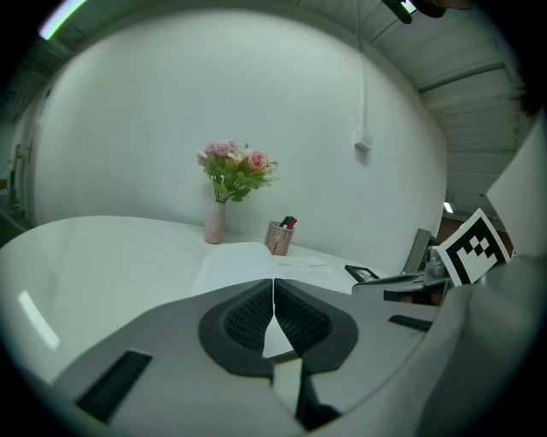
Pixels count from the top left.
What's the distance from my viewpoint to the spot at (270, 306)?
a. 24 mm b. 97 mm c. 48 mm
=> b
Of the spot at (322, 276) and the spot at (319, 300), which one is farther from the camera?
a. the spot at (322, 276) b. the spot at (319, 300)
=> a
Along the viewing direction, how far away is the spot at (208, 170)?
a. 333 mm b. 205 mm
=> a
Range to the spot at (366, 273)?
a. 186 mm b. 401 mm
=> b
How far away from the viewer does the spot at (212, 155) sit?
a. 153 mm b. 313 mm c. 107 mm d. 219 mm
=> b
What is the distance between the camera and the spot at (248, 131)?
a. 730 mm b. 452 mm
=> b
